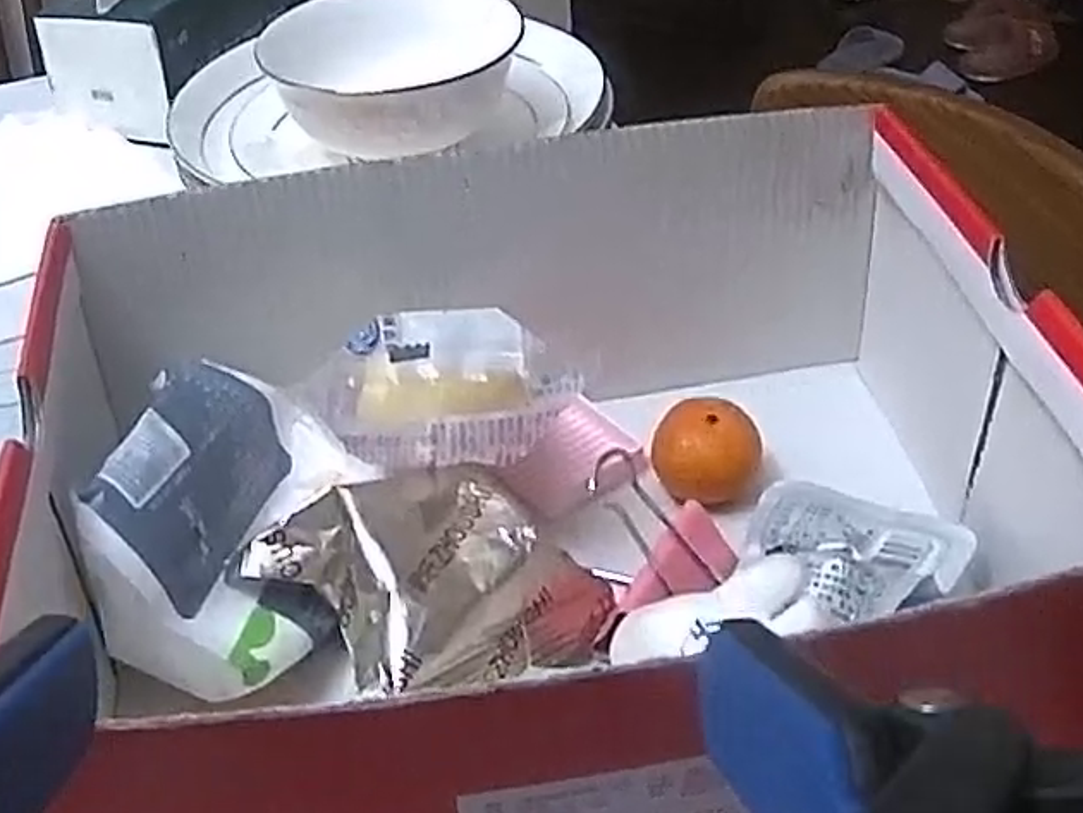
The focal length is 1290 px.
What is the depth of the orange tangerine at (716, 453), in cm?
42.6
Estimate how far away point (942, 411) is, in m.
0.39
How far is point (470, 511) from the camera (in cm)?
36.1
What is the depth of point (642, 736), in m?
0.25
